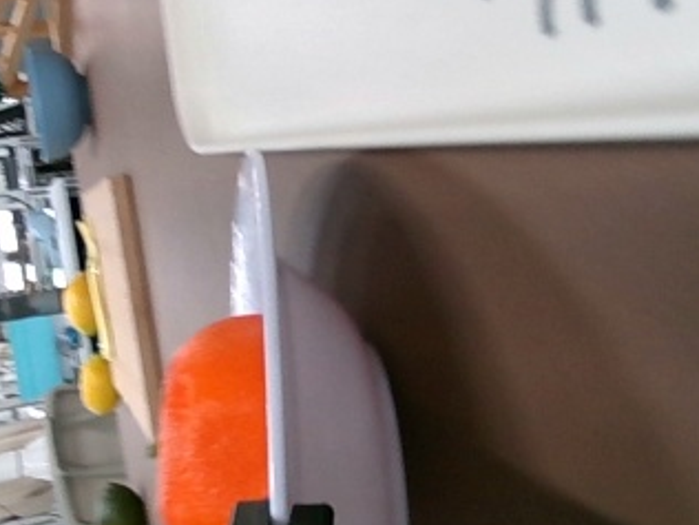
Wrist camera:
* **greater camera distance (the surface at 580,142, the surface at 436,29):** the surface at 436,29
* **greater camera distance (the surface at 240,278, the surface at 288,326):** the surface at 240,278
* **greater camera distance (the surface at 237,386, the surface at 567,196):** the surface at 237,386
* **measured depth of the surface at 122,523:** 1159 mm
* **range the surface at 288,326 to the surface at 237,386:** 41 mm
* **Euclidean distance the surface at 567,196 to the surface at 580,142:** 11 mm
